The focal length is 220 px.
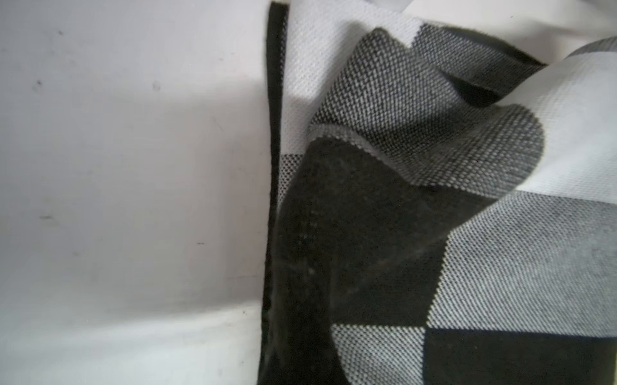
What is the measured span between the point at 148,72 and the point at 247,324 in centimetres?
12.7

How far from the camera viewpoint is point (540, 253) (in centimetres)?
10.3

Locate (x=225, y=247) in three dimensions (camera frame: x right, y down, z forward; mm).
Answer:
(-41, 29, 112)

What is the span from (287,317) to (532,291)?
11.9 centimetres

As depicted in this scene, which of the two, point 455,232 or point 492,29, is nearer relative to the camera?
point 455,232

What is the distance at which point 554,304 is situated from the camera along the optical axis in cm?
10.6

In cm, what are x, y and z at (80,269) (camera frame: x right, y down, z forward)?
(-10.0, 3.4, 9.7)

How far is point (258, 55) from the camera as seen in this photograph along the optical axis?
0.107 m

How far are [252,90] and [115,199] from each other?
0.079 meters

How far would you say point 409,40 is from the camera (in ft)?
0.368

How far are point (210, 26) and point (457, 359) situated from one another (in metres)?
0.187

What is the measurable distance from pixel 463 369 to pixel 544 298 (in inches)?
2.02

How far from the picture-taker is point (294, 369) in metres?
0.060

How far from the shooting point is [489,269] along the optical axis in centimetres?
9.9

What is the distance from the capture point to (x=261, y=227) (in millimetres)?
115

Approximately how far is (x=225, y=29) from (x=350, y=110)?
70 mm

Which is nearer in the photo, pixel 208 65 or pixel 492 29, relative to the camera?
pixel 208 65

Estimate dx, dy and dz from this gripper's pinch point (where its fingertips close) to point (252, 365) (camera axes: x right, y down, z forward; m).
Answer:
(-0.029, 0.042, 0.025)

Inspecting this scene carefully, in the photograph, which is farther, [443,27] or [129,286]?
[443,27]

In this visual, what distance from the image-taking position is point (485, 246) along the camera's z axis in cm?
9.9

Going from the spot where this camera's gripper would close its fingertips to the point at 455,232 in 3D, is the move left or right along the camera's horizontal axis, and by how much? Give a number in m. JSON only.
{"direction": "right", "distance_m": 0.069}

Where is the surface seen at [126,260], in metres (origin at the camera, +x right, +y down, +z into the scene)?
(-0.083, 0.032, 0.101)

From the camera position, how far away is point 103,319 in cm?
10.0

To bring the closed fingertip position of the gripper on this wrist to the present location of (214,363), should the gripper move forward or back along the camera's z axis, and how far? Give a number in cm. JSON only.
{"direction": "forward", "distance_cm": 2.0}

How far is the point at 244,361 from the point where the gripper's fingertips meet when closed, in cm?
5.6
